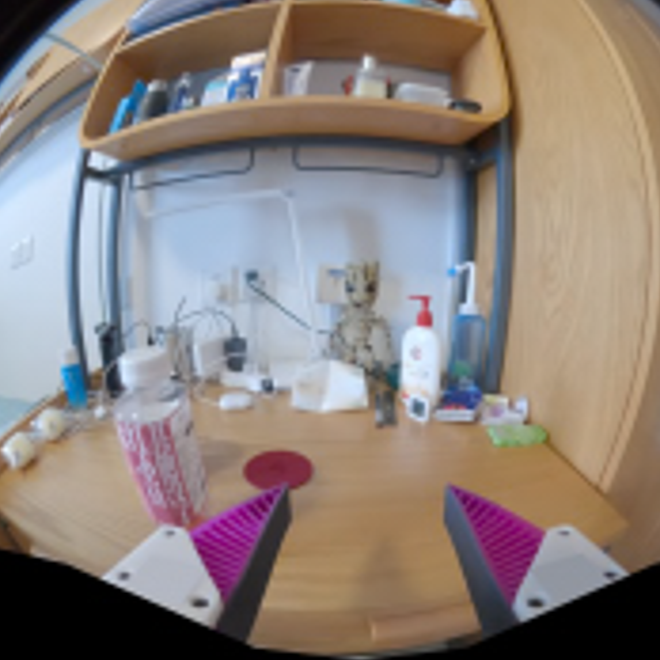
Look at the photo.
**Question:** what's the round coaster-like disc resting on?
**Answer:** It's lying flat on the wooden desk.

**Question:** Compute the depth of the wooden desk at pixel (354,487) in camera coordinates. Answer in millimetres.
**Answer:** The wooden desk at pixel (354,487) sits about 351 millimetres away.

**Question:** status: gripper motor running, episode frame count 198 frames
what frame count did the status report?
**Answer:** The status reported 198 frames.

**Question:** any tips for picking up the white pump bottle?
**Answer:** Grip it around the body rather than the red pump head, and keep it upright so it doesn't leak.

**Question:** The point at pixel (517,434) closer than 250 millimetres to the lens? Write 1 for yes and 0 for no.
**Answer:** 0

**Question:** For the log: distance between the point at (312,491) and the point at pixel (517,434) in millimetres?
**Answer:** roughly 311 millimetres

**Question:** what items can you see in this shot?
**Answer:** A clear bottle with a pink and white label, a round red disc, a Groot-like figure, a white pump bottle with a red top, some cables and a shelf of toiletries.

